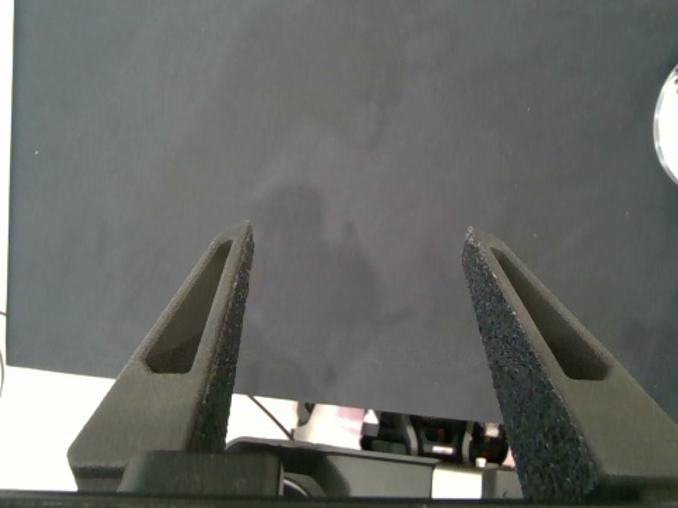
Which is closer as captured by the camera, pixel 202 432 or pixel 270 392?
pixel 202 432

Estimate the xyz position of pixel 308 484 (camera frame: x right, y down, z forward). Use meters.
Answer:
(-0.030, 0.223, 0.439)

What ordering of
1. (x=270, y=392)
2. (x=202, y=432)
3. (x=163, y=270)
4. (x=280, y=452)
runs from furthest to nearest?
1. (x=280, y=452)
2. (x=270, y=392)
3. (x=163, y=270)
4. (x=202, y=432)

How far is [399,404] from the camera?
16.44 inches

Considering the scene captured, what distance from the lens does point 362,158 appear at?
1.246ft

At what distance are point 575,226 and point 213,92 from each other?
324 millimetres

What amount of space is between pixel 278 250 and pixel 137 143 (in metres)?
0.143

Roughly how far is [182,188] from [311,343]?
0.172 meters

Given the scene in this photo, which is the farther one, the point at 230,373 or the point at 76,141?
the point at 76,141

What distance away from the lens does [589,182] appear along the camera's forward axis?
398 mm

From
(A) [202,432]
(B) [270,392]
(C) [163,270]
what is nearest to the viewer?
(A) [202,432]

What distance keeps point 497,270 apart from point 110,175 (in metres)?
0.348

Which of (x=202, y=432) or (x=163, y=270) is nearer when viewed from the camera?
(x=202, y=432)

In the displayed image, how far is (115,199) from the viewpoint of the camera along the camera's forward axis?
1.208ft

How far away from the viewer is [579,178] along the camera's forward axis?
1.301 ft

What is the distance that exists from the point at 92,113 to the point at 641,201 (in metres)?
0.465

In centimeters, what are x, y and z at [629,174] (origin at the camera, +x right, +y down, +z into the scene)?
(24.7, -6.8, 39.9)

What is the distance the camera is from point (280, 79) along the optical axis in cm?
36.4

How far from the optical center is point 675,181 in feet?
1.319

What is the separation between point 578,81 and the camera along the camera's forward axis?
38.4cm

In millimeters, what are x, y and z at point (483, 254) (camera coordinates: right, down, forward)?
(35, 0, 112)

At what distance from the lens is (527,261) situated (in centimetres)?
40.3

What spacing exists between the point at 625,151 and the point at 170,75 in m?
0.382
